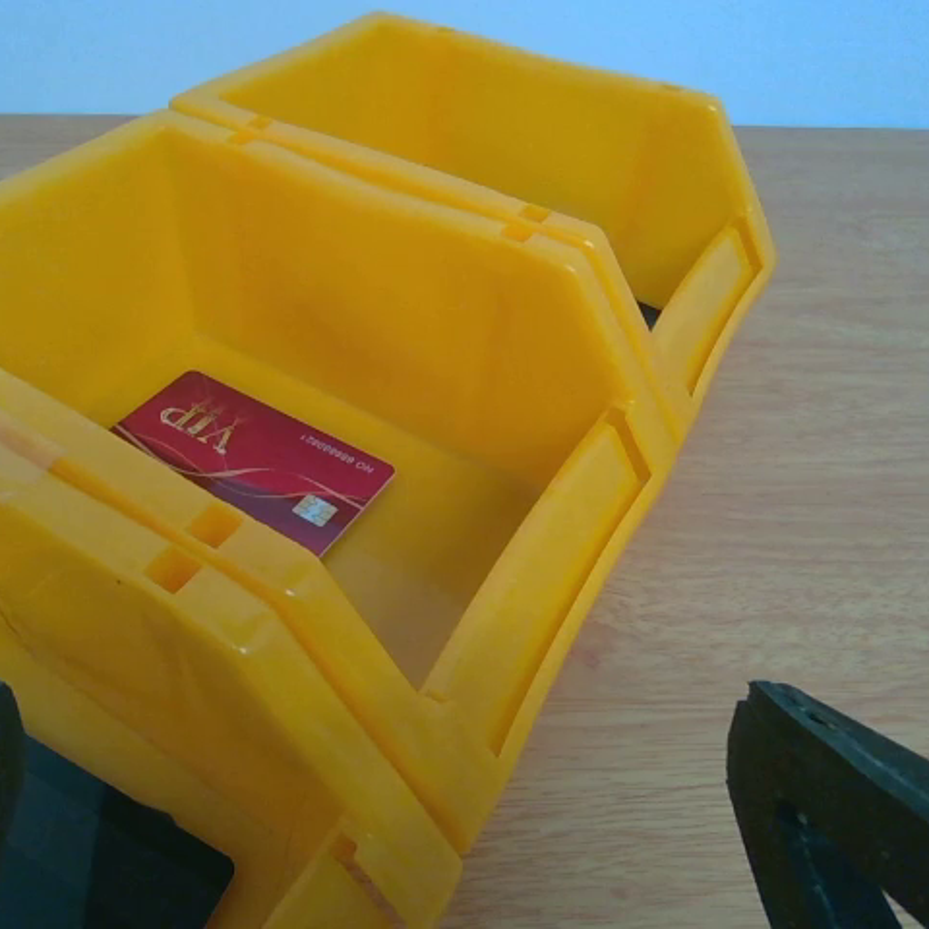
- In the approach direction, what's the distance between the fingertips and the red credit card near <258, 463>?
[1] 13.4 centimeters
[2] 21.7 centimeters
[3] 35.1 centimeters
- 1
